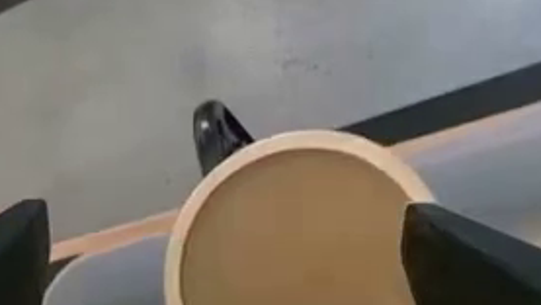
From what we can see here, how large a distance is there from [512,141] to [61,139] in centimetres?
136.0

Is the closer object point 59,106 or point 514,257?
point 514,257

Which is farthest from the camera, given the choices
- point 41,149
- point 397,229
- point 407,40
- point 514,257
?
point 41,149

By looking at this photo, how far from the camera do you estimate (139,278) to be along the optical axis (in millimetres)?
202

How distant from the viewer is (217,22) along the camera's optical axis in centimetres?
145.4

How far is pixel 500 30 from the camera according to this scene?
123.1cm

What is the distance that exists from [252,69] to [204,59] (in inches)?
5.00

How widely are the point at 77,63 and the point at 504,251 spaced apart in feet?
5.116

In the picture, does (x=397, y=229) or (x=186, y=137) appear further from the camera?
(x=186, y=137)

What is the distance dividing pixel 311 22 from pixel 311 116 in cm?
22.9

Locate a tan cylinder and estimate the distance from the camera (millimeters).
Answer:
[293,266], 132 millimeters

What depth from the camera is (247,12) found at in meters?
1.441

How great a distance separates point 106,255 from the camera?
19.9 centimetres

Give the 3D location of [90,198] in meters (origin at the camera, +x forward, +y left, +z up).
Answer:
(1.345, 0.392, -0.101)

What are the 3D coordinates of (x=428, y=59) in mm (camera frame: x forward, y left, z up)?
(1248, -288, 175)

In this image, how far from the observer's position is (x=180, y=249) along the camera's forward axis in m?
0.139

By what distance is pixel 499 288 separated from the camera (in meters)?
0.087

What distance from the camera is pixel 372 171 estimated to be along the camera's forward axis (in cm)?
13.5
